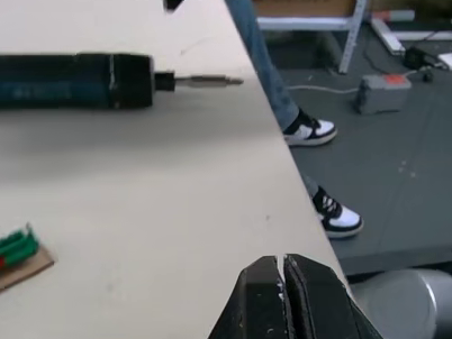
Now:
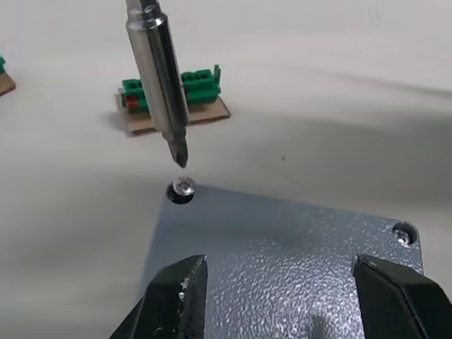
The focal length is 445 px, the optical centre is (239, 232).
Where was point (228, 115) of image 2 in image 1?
[52, 261]
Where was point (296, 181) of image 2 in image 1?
[125, 309]
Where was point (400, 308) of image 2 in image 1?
on the gripper
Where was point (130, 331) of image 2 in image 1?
on the gripper
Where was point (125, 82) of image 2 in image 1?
out of view
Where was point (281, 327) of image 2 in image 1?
out of view
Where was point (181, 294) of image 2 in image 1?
on the gripper
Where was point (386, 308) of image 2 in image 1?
on the gripper
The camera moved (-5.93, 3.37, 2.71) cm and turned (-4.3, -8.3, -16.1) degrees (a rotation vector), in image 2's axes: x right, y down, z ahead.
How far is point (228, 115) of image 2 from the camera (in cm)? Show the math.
Match in image 1: (52, 261)
Lens distortion: small
With the camera's turn undone = (52, 261) rotated by (4.3, 8.3, 16.1) degrees = (127, 186)
Parallax in x = 127 - 228 = -101 px
Pixels from centre = 127 - 239 = -112 px
Depth = (focal length · move right - pixels from centre · move ahead) / parallax = (445 · (-5.93) - (-112) · 2.71) / (-101) = (-2638.85 - (-303.52)) / (-101) = -2335.33 / (-101) = 23.1 cm
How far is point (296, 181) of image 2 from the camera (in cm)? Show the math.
Match in image 1: (125, 309)
Lens distortion: small
With the camera's turn undone = (125, 309) rotated by (4.3, 8.3, 16.1) degrees = (180, 249)
Parallax in x = 180 - 296 = -116 px
Pixels from centre = 180 - 239 = -59 px
Depth = (focal length · move right - pixels from centre · move ahead) / parallax = (445 · (-5.93) - (-59) · 2.71) / (-116) = (-2638.85 - (-159.89)) / (-116) = -2478.96 / (-116) = 21.4 cm
